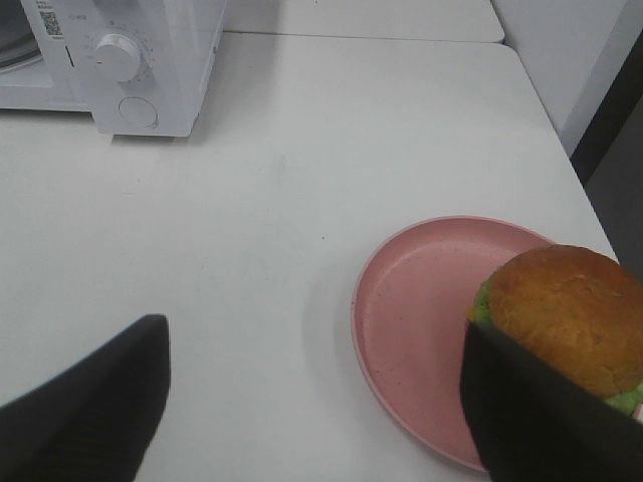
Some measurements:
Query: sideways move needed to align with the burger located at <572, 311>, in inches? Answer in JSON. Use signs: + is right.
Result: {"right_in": 5.9}
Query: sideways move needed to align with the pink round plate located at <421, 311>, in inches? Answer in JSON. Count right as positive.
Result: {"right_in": 3.3}
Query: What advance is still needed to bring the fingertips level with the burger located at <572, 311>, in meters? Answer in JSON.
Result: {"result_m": 0.156}
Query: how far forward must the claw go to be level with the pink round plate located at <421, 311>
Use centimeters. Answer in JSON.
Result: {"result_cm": 24.7}
